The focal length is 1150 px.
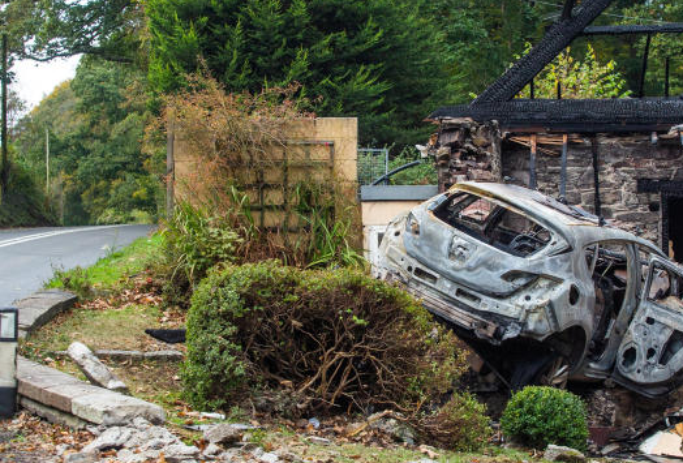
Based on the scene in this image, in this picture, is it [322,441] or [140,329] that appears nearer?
[322,441]

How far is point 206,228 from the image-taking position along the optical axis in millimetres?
14933

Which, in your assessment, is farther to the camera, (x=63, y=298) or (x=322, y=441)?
(x=63, y=298)

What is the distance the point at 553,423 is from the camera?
10.7 metres

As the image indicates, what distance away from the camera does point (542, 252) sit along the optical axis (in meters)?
11.7

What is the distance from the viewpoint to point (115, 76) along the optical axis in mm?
46786

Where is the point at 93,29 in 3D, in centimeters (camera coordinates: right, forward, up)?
(-796, 3793, 651)

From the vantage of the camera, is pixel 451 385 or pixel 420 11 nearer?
pixel 451 385

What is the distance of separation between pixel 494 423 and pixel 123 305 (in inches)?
195

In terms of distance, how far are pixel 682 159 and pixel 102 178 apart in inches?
1517

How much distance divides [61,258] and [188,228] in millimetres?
6969

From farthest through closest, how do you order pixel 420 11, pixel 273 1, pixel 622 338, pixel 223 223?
pixel 420 11, pixel 273 1, pixel 223 223, pixel 622 338

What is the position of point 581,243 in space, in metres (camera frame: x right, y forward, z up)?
(2.51, 11.83, -0.12)

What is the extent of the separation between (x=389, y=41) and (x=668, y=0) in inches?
384

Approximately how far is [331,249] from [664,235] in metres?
5.11

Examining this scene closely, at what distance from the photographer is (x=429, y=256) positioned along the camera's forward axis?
39.3 feet

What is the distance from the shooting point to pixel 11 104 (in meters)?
63.8

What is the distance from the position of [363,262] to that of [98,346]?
432 cm

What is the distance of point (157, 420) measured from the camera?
841 centimetres

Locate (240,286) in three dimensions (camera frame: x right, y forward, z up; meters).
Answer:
(-0.83, 9.60, -0.45)

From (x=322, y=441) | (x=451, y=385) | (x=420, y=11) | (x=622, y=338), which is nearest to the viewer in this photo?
(x=322, y=441)

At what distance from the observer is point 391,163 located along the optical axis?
2310 cm

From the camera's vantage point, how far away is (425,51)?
87.9 ft
